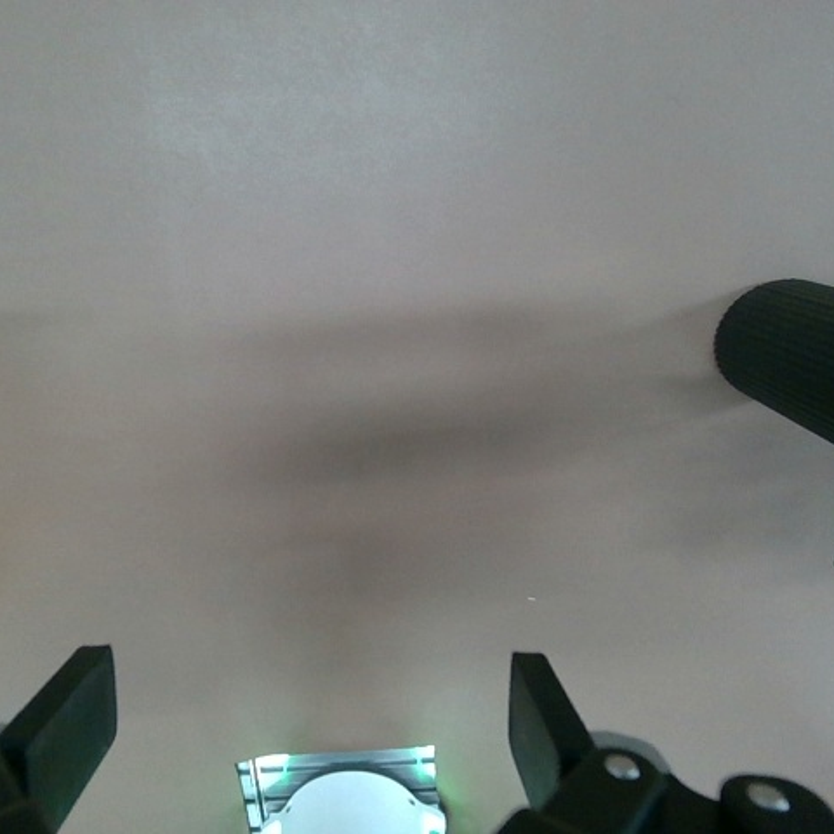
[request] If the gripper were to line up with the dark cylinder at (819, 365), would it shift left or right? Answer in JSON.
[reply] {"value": "right"}
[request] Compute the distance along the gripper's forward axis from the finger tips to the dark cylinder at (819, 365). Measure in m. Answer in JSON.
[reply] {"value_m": 0.239}
